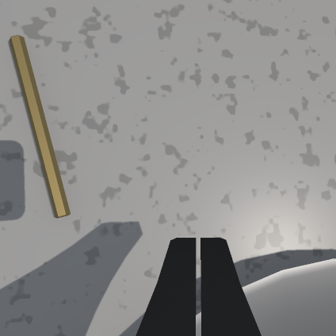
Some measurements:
> Forward gap along the gripper's axis between gripper tips and the driver bit in cm? Number only.
4.7
> Measure the sideways offset of the driver bit from the jaws. Use cm.
left: 5.2
> Going by the picture from the wrist, should the gripper shift up or shift down to point at the driver bit?
up
